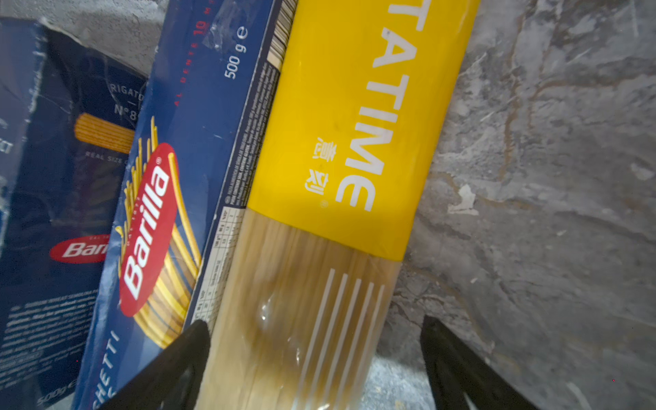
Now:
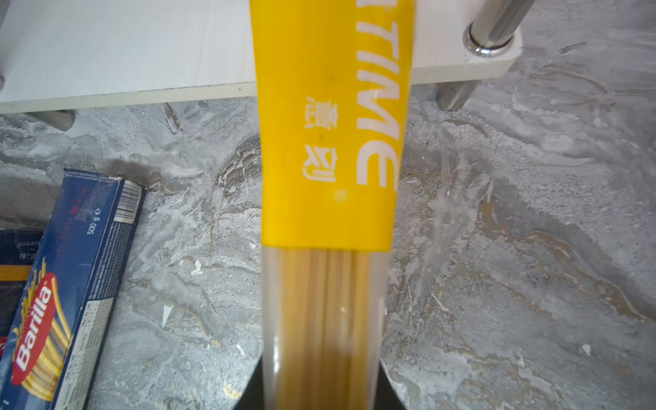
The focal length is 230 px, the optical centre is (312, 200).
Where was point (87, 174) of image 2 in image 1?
out of view
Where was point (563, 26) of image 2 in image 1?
out of view
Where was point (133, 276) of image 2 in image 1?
hidden
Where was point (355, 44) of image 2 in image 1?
moved
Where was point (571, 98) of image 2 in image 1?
out of view
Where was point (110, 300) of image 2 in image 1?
hidden
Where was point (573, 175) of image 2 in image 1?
out of view
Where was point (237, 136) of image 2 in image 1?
out of view
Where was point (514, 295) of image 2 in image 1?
out of view
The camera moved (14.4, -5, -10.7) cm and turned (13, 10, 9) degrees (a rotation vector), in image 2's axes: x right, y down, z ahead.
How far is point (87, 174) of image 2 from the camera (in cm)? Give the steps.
Match in image 1: out of view, so can't triangulate
Estimated depth ≈ 23.1 cm
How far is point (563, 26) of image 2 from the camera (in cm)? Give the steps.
Match in image 1: out of view, so can't triangulate
Estimated depth ≈ 21.7 cm
